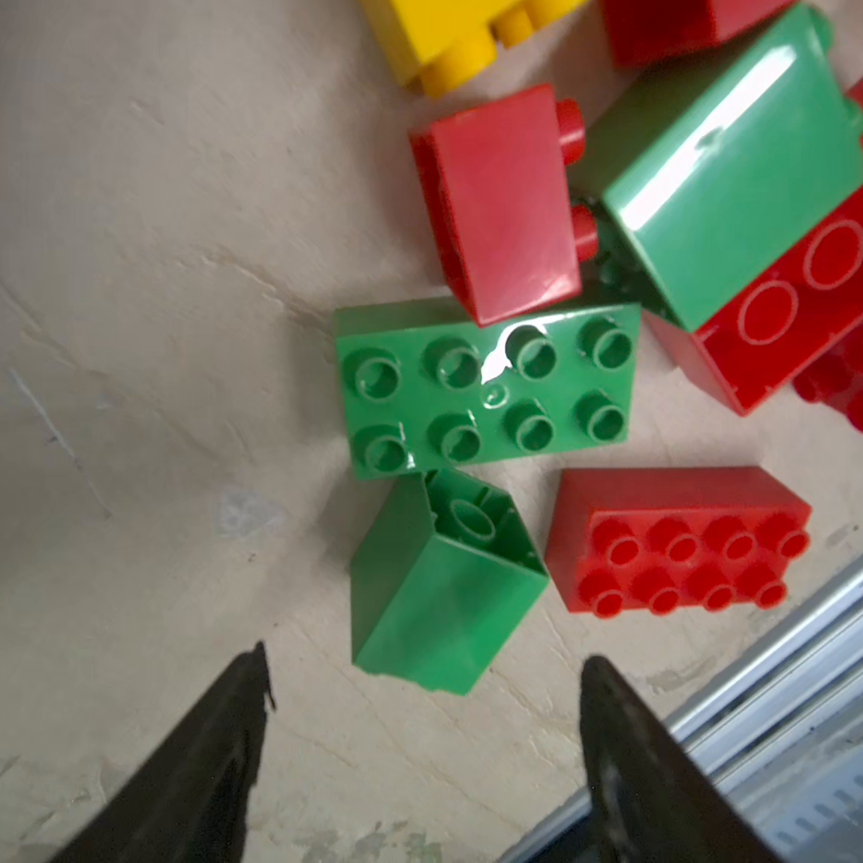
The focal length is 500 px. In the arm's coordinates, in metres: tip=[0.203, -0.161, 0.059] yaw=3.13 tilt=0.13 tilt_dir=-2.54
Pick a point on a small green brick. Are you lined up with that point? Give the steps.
Small green brick: pixel (439, 593)
Where the gripper would land: (411, 601)
Offset right in the picture ≈ 0.006 m
Offset up in the picture ≈ 0.001 m
Picture right, in the arm's axes = (cos(yaw), sin(yaw)) = (cos(3.13), sin(3.13)) = (-1.000, 0.012)
Picture up, in the arm's axes = (-sin(yaw), cos(yaw)) = (-0.012, -1.000)
Move = offset right · picture right + offset up · picture up = 0.006 · (-1.000, 0.012) + 0.001 · (-0.012, -1.000) = (-0.006, -0.001) m
Goal = tip + move = (0.203, -0.161) + (-0.006, -0.001) = (0.197, -0.162) m
Distance to move = √((-0.006)² + (-0.001)²) = 0.006 m
Lined up (within 0.02 m)? 0.006 < 0.02, so yes
